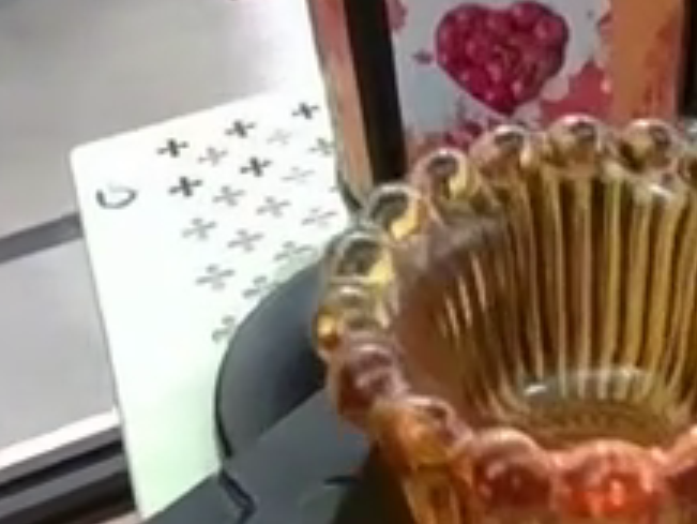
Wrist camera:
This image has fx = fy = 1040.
| depth at the spot at 415,181 | 9.1 cm |
| the spot at 473,197 observed depth | 9.1 cm |
| point-to-point distance the spot at 566,313–the spot at 387,252 | 2.1 cm |
| the spot at 380,239 depth estimate | 8.7 cm |
| farther target (the spot at 470,110, the spot at 483,319) | the spot at 470,110 |
| the spot at 566,313 depth value | 9.7 cm |
| depth reading for the spot at 387,252 | 8.7 cm |
